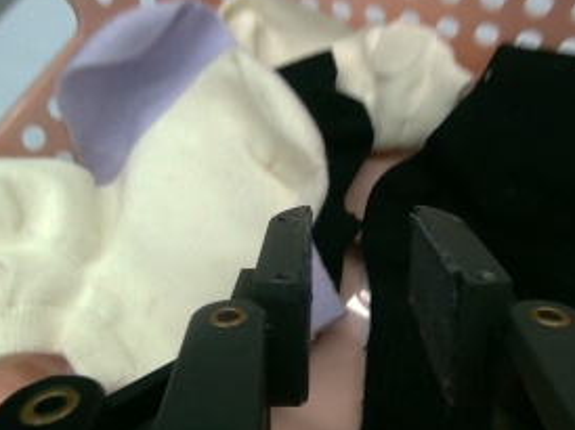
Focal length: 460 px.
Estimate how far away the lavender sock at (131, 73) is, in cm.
17.5
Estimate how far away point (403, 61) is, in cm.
16.6
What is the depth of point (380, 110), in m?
0.166
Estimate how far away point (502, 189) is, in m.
0.146
